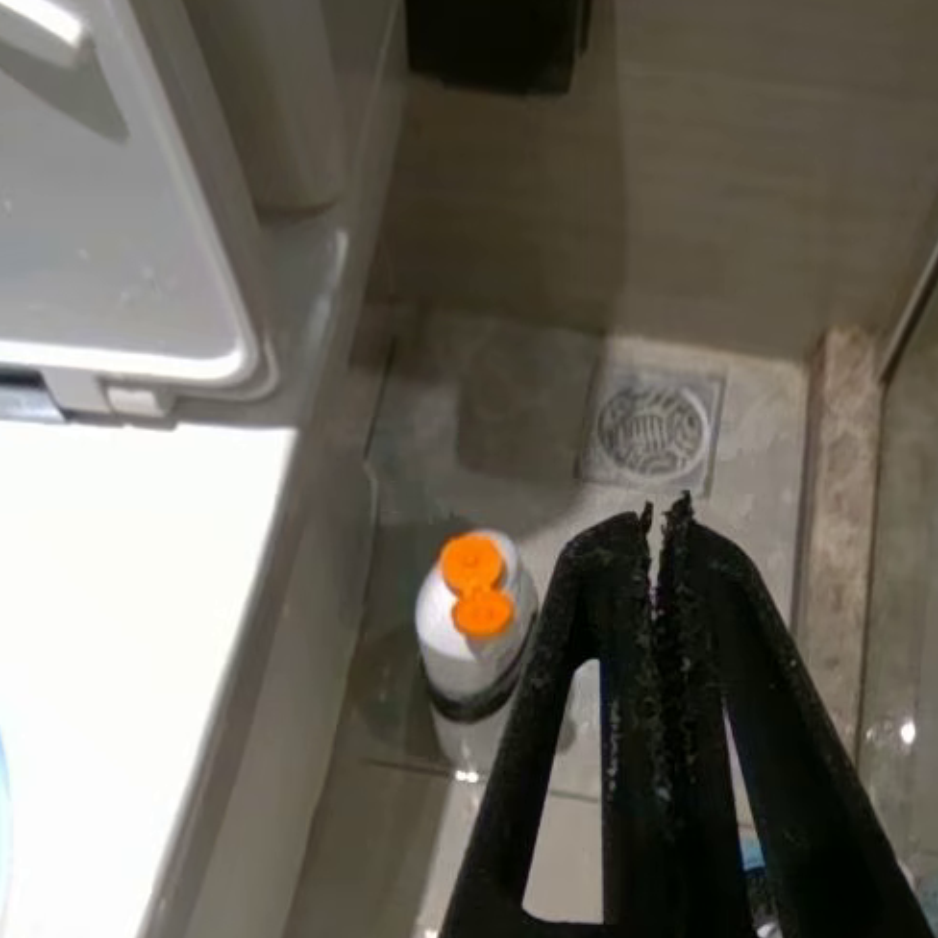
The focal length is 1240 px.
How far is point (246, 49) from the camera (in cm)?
39.3
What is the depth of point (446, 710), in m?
0.731
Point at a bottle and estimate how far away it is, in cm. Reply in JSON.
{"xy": [473, 619], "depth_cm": 62.0}
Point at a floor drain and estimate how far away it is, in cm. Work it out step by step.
Position in the image: (652, 412)
Edge pixels: (589, 420), (715, 437)
Apparent size = √((715 − 589)² + (437 − 420)²) = 127 px
True size ≈ 10.0 cm
Distance from the camera = focal length × true size ÷ apparent size = 1240 × 10.0 ÷ 127 = 97.6 cm
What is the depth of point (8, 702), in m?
0.458
